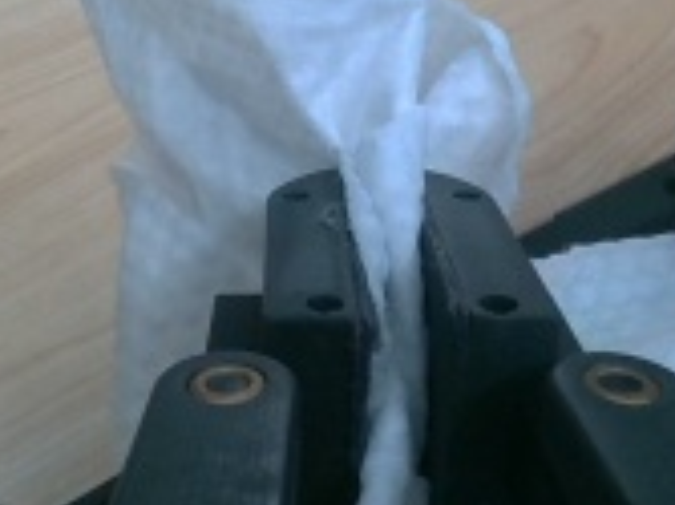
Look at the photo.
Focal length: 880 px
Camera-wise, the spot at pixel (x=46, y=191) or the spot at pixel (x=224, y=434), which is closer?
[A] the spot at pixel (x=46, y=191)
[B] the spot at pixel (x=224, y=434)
[B] the spot at pixel (x=224, y=434)
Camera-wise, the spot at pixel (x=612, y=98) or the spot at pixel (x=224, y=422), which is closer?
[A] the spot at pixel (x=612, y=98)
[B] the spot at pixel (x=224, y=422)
[B] the spot at pixel (x=224, y=422)
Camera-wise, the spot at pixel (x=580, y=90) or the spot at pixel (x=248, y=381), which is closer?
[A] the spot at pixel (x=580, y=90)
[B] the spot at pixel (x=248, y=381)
[B] the spot at pixel (x=248, y=381)
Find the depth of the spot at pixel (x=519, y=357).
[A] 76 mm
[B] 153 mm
[A] 76 mm
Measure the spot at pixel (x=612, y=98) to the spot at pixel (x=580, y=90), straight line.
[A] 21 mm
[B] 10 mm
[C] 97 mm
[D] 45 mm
[B] 10 mm
